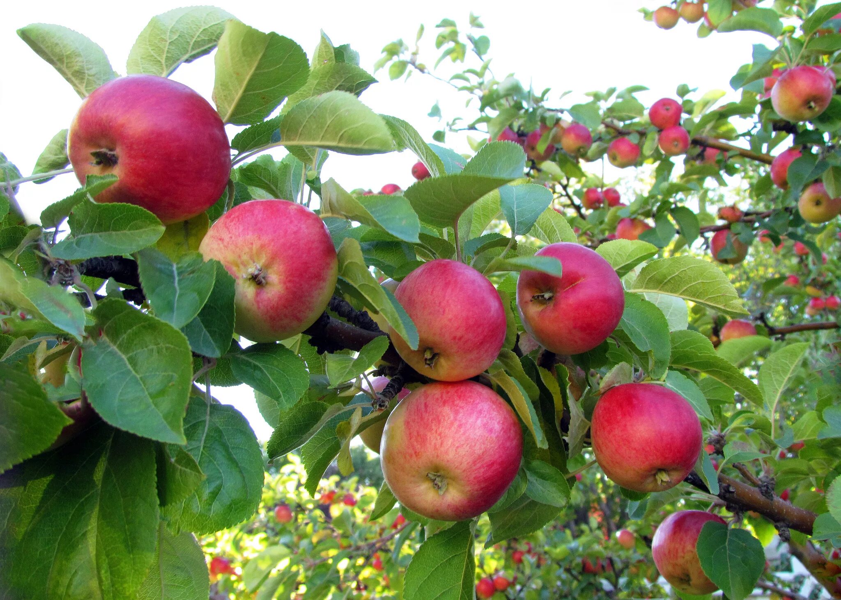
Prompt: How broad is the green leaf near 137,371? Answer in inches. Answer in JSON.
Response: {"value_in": 2}

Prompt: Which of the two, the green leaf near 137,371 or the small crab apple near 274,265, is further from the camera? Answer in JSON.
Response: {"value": "small crab apple"}

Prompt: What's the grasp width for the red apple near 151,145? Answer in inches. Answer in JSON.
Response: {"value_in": 3}

